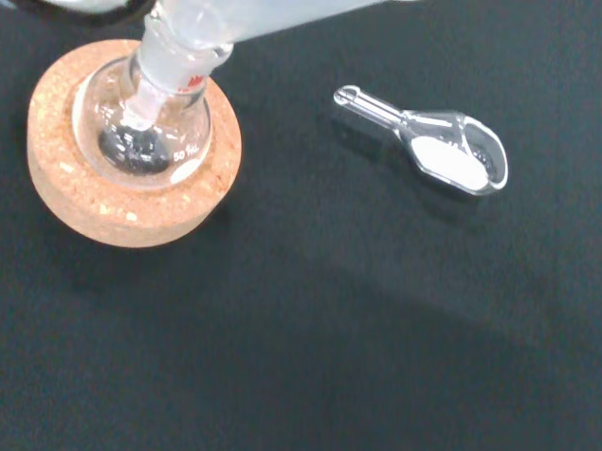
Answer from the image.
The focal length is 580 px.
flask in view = yes
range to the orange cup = orange cup not found
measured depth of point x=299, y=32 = 31 cm
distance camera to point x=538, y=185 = 35 cm
